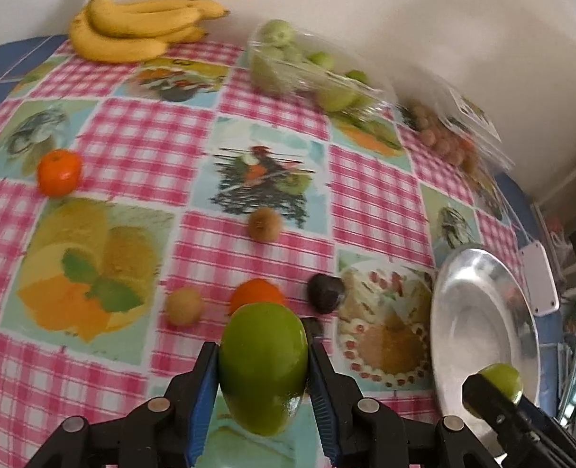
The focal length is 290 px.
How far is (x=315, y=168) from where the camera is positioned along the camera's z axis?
27.7 centimetres

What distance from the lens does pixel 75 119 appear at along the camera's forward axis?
8.50 inches

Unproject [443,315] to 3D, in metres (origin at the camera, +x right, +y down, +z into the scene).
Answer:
(0.154, 0.073, 0.246)

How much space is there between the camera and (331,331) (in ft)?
0.658

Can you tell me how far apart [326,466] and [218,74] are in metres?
0.408

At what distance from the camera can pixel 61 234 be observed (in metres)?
0.165

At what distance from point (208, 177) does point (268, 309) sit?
0.158 m

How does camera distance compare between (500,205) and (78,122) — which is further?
(500,205)

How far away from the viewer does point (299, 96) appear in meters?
0.316

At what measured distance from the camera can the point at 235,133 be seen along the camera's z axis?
0.265m

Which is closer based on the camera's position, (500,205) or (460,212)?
(460,212)

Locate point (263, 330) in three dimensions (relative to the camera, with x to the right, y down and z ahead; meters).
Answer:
(-0.008, 0.033, 0.097)

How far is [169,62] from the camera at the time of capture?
1.009ft

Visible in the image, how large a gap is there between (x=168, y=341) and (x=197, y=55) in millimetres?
362

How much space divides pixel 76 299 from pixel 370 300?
0.219 metres

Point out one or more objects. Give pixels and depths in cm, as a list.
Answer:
- lone orange (59,172): 15.9 cm
- silver bowl (482,319): 26.9 cm
- green mango (263,366): 9.1 cm

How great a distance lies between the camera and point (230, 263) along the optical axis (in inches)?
7.89
